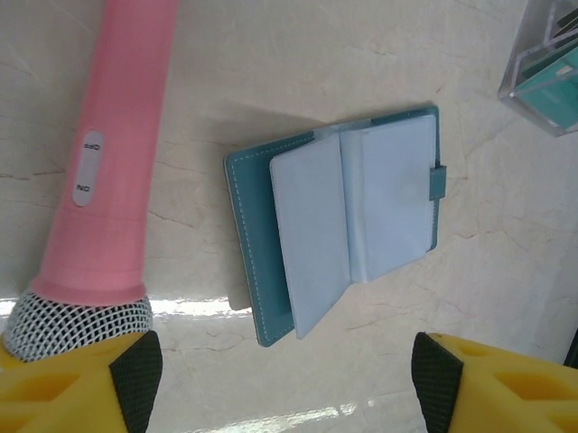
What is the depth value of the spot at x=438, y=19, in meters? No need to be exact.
It's about 0.22 meters away.
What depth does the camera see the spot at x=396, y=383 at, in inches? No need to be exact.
It's 12 inches away.
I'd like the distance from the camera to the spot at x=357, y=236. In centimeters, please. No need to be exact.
The spot at x=357, y=236 sits about 21 centimeters away.
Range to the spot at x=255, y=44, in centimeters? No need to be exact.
I'd say 17 centimeters.
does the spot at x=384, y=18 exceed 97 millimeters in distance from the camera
yes
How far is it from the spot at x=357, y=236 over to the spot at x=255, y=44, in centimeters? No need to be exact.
Straight line: 12 centimeters.
